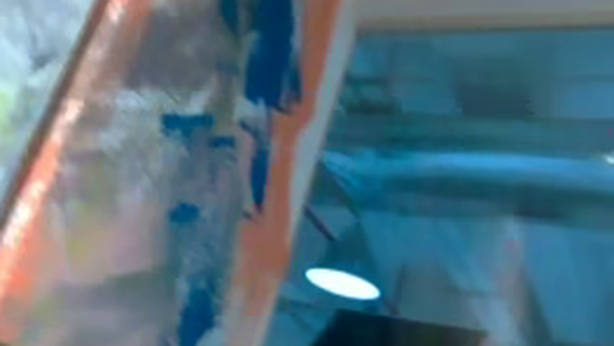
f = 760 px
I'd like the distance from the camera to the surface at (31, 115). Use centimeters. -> About 67.9 cm.
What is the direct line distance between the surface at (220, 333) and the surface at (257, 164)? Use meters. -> Roughly 0.223 m.
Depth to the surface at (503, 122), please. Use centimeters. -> It's about 106.2 cm away.
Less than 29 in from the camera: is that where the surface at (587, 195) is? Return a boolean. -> false
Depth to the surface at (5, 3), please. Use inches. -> The surface at (5, 3) sits about 25.7 in away.
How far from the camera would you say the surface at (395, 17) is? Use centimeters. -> It's about 116.8 cm away.
